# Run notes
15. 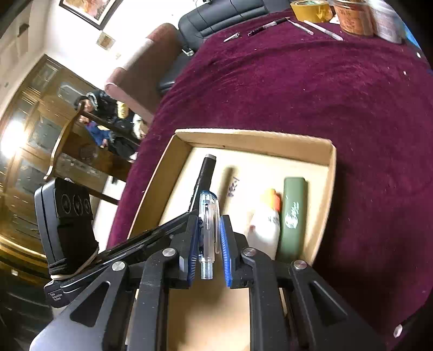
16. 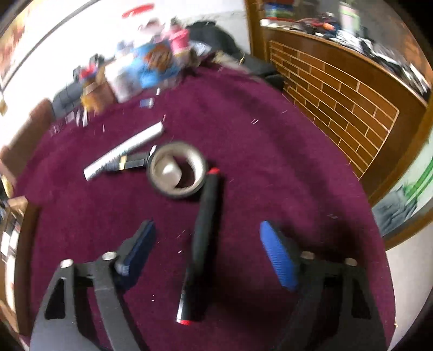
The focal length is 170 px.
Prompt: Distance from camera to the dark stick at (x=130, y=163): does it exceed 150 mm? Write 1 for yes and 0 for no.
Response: 1

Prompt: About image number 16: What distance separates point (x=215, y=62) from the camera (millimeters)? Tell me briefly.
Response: It's 381 mm away.

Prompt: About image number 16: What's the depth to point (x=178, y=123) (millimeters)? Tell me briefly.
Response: 247 mm, roughly.

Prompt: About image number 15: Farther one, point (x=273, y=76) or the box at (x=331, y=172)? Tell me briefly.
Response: Farther: point (x=273, y=76)

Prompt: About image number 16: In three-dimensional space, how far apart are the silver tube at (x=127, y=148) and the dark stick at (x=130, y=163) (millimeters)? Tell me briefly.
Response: ~43 mm

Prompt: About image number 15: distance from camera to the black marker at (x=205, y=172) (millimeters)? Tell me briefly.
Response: Maybe 173 mm.

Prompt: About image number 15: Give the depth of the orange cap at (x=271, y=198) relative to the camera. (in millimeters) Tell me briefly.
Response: That's 131 mm.

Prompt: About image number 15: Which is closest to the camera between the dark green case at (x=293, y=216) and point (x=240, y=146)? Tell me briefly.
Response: The dark green case at (x=293, y=216) is closer to the camera.

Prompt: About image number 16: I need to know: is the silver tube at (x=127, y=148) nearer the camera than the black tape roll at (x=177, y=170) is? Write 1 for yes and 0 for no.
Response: 0

